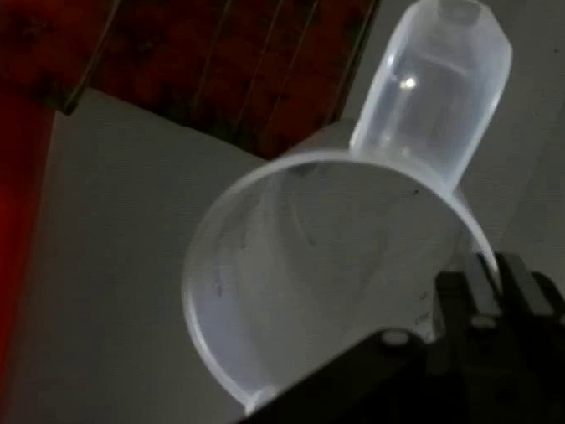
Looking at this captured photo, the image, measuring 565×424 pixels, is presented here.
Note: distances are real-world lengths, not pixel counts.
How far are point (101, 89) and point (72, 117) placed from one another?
4.1cm

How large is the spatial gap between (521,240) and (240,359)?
13.9 centimetres

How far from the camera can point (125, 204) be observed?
1.219ft

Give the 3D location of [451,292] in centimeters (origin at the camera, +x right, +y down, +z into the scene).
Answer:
(4.2, 2.0, 14.8)

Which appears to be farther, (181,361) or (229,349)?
(181,361)

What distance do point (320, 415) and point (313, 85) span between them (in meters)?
0.241

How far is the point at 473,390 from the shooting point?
0.317ft

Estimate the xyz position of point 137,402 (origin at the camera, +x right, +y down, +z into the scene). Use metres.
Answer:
(-0.090, 0.121, 0.404)

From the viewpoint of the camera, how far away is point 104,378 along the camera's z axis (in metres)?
0.404

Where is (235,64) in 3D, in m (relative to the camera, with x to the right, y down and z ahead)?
(-0.023, -0.075, 0.322)

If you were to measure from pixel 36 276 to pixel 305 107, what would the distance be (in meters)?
0.202

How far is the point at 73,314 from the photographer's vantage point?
39.8cm

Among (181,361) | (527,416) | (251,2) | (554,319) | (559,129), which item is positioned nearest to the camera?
(527,416)

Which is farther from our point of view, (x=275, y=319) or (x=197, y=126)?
(x=197, y=126)

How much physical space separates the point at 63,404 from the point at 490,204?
0.300m

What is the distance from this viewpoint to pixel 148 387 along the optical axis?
39.9 cm

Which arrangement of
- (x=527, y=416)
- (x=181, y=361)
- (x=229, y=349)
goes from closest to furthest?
(x=527, y=416) < (x=229, y=349) < (x=181, y=361)

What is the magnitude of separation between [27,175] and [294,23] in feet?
0.598

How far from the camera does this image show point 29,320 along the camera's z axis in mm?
409

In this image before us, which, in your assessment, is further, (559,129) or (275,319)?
(559,129)

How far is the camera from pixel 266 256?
0.219m

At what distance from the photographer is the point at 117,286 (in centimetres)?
38.4

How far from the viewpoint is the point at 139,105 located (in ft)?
1.112
